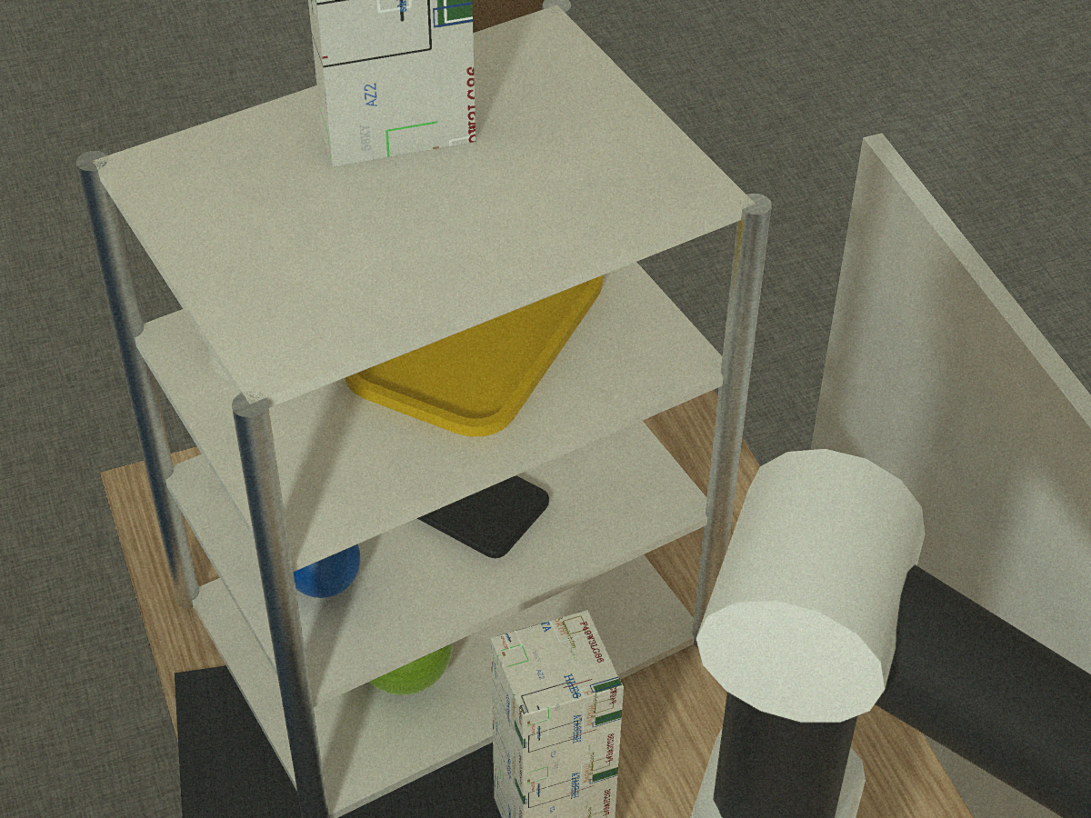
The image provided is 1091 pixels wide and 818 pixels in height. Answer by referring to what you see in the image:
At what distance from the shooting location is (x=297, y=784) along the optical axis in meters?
1.361

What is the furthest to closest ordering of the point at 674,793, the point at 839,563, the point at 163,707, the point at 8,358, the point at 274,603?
1. the point at 8,358
2. the point at 163,707
3. the point at 674,793
4. the point at 274,603
5. the point at 839,563

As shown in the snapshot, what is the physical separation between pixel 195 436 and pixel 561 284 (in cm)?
28.9

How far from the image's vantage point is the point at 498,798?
4.646ft

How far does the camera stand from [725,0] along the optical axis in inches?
131.92

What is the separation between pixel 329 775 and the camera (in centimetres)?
143.9

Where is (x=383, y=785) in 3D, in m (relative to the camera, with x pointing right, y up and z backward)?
(-0.125, -0.290, -1.433)

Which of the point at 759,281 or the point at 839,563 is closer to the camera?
the point at 839,563

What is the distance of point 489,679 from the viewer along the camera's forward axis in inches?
59.09

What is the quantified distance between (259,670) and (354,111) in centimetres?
52.3

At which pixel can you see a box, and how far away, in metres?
(555, 721), 1.257 metres

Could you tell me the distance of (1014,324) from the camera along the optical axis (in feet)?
5.148

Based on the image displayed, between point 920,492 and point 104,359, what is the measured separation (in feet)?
4.486

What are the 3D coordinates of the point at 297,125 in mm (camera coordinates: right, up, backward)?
(-166, 189, -1245)

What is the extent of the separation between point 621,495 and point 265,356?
41.4 cm

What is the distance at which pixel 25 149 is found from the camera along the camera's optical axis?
3.051 meters

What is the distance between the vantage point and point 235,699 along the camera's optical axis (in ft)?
4.911
